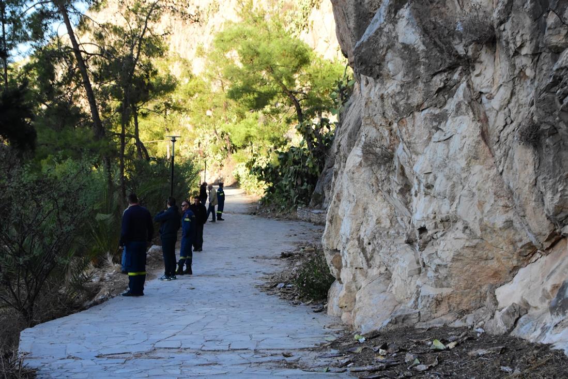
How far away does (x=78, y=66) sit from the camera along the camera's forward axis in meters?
19.2

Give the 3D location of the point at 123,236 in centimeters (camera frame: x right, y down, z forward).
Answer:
(-260, 75, 1020)

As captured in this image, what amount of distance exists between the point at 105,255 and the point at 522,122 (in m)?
11.2

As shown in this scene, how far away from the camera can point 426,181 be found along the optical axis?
20.5 ft

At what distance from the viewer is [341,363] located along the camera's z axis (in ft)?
17.1

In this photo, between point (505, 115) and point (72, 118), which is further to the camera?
point (72, 118)

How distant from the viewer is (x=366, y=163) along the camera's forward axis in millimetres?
8062

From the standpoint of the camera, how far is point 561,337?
411 centimetres

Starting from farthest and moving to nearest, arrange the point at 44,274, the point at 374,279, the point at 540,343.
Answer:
the point at 44,274, the point at 374,279, the point at 540,343

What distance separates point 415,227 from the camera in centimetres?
644

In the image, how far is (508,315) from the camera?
4891 mm

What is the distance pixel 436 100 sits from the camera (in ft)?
20.7

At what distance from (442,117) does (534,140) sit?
1.48 metres

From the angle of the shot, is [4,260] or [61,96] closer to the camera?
[4,260]

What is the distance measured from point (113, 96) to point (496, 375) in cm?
1951

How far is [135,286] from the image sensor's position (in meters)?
10.3

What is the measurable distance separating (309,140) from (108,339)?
21.2 m

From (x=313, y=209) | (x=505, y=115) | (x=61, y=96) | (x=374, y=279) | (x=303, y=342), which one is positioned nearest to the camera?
(x=505, y=115)

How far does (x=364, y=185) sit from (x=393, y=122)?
1222 mm

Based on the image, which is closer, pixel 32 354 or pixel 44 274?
pixel 32 354

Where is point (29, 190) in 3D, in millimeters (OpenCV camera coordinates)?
(-3626, 15, 8945)

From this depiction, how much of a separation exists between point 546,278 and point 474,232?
102cm

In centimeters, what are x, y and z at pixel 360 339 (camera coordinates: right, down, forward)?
(75, 147, 616)
